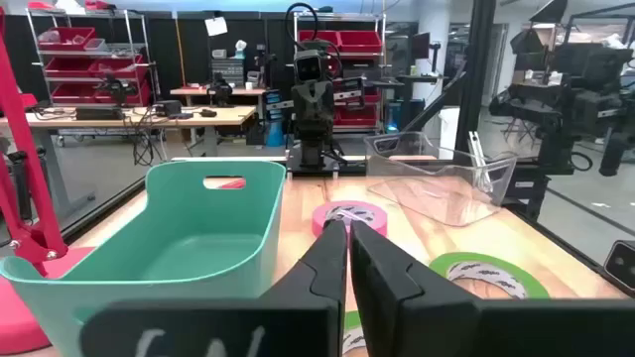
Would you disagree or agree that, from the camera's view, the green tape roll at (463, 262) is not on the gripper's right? Disagree.
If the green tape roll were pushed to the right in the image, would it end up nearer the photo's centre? No.
